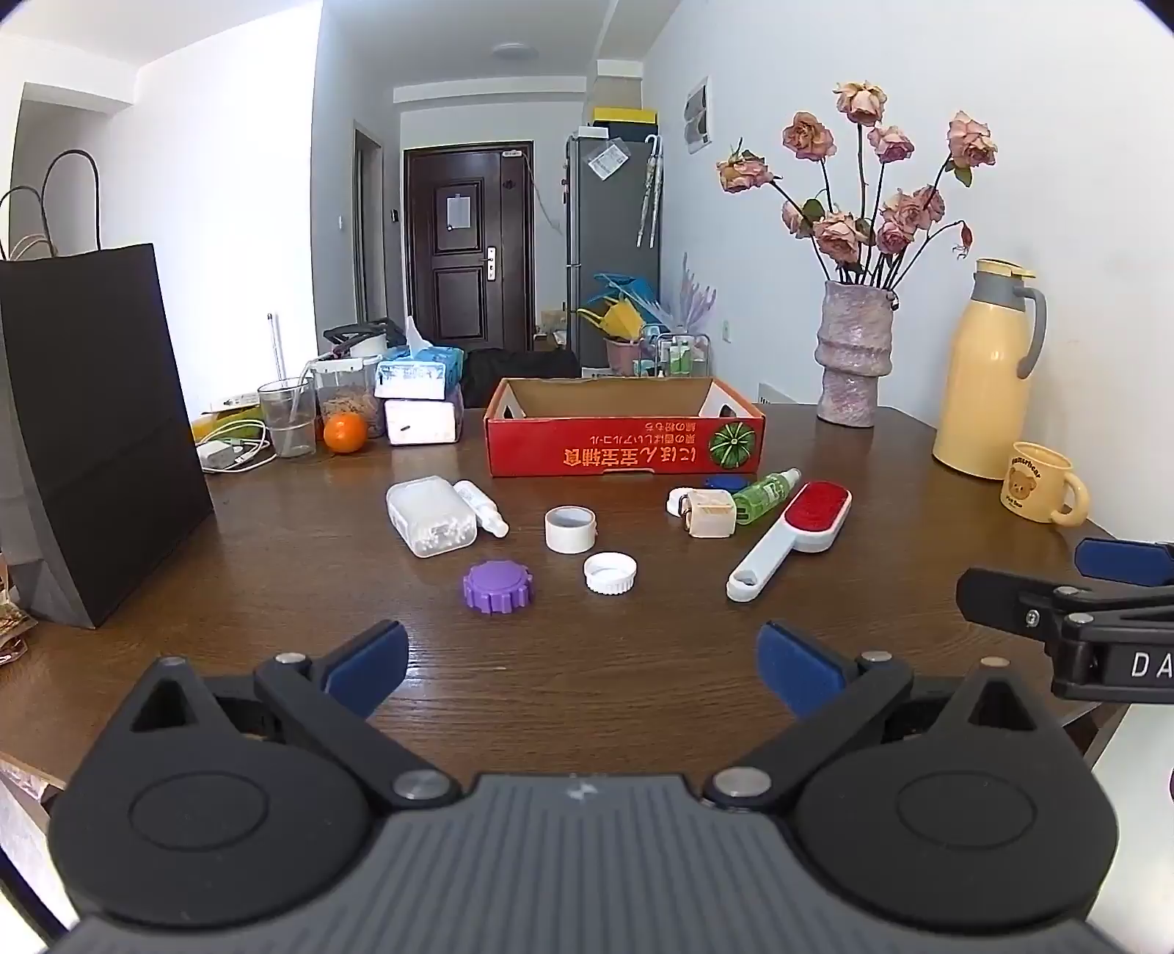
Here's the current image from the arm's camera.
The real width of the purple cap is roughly 51mm.
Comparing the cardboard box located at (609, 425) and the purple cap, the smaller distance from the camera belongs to the purple cap.
